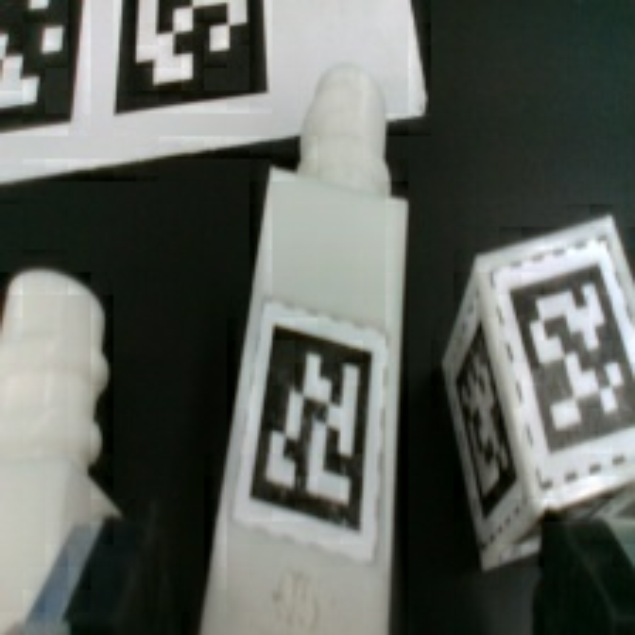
<question>Depth reading at point (x=610, y=154)? (Unit: cm) Round it.</question>
<answer>14 cm</answer>
<question>is point (x=415, y=324) more distant from the lens than point (x=273, y=483)
Write 1 for yes and 0 for no.</question>
<answer>1</answer>
<question>camera to point (x=310, y=236) distance pls
(Unit: cm) Round it.</question>
<answer>9 cm</answer>
<question>Let me check the distance from point (x=369, y=574) to point (x=361, y=296). (Unit: cm) Round it.</question>
<answer>3 cm</answer>
